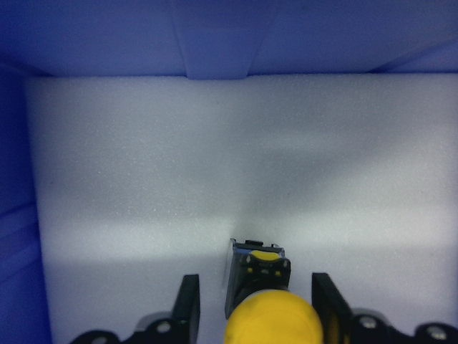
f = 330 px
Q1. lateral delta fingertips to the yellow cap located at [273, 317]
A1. right by 0.2 inches

